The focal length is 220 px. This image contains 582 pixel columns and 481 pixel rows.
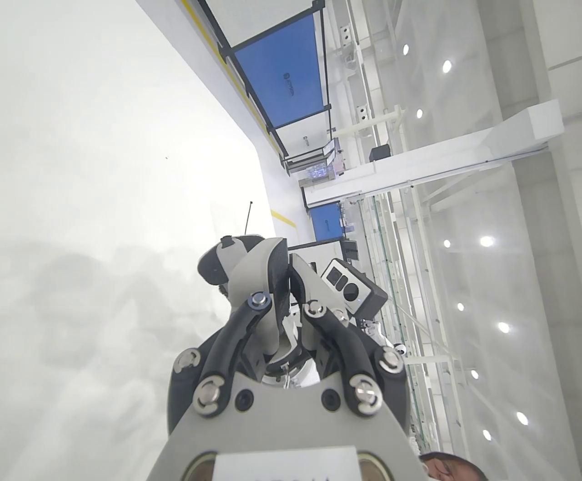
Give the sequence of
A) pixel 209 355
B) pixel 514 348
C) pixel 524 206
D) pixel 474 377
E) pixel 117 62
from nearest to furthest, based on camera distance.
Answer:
pixel 209 355
pixel 117 62
pixel 524 206
pixel 514 348
pixel 474 377

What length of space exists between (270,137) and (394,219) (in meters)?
3.039

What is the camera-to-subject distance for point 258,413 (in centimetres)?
5.7

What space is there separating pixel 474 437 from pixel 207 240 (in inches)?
228.03

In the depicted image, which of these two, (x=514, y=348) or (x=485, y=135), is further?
(x=514, y=348)

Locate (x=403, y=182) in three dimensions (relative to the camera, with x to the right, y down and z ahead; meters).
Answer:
(1.878, -1.183, 3.342)

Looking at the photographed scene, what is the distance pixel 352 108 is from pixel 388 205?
2011 mm

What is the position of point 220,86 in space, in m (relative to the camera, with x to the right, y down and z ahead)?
(-0.616, -1.525, 1.844)

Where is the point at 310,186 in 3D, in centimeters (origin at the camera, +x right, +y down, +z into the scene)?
(44.6, -135.1, 405.3)

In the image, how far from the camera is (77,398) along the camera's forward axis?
143 mm

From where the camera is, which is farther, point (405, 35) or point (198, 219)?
point (405, 35)

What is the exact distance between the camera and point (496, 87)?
7.701 feet

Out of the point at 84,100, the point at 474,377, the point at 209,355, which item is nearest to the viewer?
the point at 209,355

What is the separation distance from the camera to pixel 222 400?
58 millimetres

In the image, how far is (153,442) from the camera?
18.7 cm

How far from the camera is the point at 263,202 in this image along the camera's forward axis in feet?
2.051

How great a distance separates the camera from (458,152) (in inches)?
106.88

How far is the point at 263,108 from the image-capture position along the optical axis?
8.578 ft

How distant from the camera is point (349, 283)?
202 mm

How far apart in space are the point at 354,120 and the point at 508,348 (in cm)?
438.7

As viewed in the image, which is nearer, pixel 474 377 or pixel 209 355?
pixel 209 355

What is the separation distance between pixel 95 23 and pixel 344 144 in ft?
14.843

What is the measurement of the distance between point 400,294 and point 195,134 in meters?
5.029
